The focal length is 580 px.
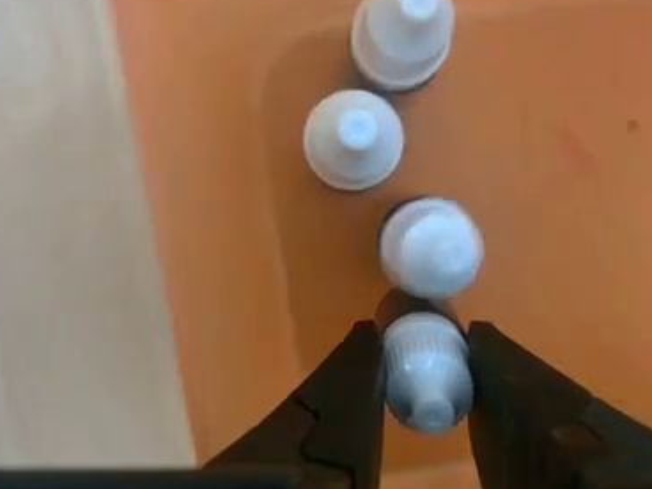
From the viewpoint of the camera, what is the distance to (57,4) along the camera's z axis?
13.0 centimetres

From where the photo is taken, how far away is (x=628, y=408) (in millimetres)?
141

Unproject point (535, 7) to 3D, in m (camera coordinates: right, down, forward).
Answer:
(0.049, -0.055, 0.132)

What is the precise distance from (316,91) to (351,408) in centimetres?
8.2

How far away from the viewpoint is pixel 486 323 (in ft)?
0.34

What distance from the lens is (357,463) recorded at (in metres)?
0.07

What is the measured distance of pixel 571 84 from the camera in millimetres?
133

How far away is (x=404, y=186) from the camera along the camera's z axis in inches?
5.30

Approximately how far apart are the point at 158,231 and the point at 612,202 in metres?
0.11

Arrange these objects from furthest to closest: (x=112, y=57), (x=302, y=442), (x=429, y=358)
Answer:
(x=112, y=57)
(x=429, y=358)
(x=302, y=442)

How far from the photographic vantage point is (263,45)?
0.13 m

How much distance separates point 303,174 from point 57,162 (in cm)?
5.5

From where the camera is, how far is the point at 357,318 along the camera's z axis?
0.14 metres

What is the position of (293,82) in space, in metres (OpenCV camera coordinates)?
(-0.007, -0.037, 0.132)

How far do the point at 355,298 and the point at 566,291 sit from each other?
0.172ft

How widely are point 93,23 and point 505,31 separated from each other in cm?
9.2

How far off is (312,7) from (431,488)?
0.391 ft

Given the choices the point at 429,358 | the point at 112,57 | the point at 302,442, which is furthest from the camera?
the point at 112,57

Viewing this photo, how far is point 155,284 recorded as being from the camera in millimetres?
136

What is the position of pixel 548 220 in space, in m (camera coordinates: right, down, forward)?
(0.054, -0.006, 0.136)

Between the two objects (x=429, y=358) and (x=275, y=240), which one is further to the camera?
(x=275, y=240)

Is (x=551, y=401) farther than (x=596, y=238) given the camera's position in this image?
No

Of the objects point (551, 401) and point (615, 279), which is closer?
point (551, 401)
